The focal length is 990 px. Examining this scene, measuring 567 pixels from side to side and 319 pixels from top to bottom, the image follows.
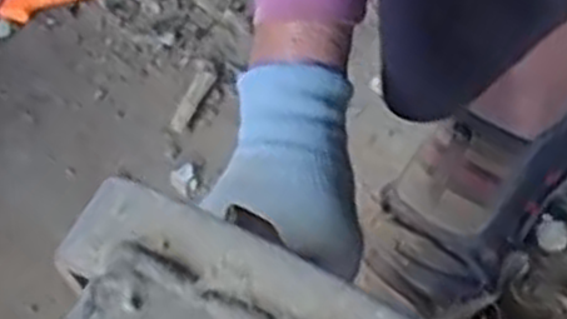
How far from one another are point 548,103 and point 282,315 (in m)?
0.425

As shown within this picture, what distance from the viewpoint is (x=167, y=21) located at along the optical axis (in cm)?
73.2

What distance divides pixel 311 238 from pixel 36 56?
0.386 meters

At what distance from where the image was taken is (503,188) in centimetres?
55.3

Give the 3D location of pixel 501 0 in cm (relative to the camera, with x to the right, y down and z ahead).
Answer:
(9.6, -7.1, 44.9)

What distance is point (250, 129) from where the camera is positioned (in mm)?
443

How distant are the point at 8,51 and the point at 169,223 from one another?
1.943 feet

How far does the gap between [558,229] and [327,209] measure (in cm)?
25.4

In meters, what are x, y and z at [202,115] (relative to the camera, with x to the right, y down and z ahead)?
(-0.056, -0.030, 0.678)

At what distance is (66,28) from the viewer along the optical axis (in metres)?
0.737

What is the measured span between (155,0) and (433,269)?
0.314 m

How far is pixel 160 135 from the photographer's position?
2.212 feet

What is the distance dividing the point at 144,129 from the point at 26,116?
87 mm

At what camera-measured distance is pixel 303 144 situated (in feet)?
1.381

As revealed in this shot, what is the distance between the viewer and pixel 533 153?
55.9 cm

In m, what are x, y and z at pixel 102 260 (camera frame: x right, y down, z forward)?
(-0.031, 0.017, 0.167)

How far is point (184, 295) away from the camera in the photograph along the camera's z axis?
0.158 m

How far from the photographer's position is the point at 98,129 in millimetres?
686
